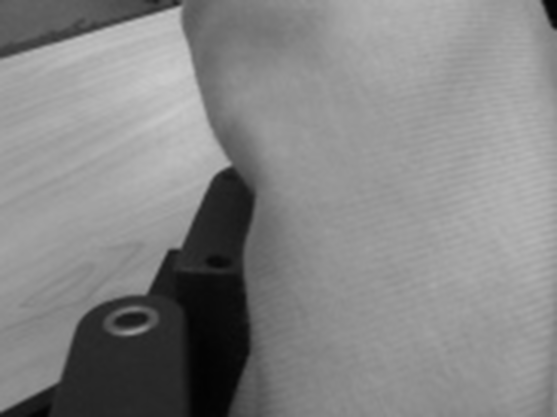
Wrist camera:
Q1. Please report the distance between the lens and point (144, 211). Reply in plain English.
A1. I'd say 34.4 cm.

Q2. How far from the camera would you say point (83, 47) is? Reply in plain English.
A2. Point (83, 47) sits about 44.4 cm away.

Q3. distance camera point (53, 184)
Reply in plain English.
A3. Point (53, 184) sits about 35.4 cm away.

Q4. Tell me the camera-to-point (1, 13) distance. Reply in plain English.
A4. 153.6 cm from the camera.

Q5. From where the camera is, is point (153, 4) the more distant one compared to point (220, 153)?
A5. yep

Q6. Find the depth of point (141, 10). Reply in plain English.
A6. Estimated at 159.7 cm.

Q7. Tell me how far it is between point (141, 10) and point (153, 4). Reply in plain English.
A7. The distance is about 4.1 cm.

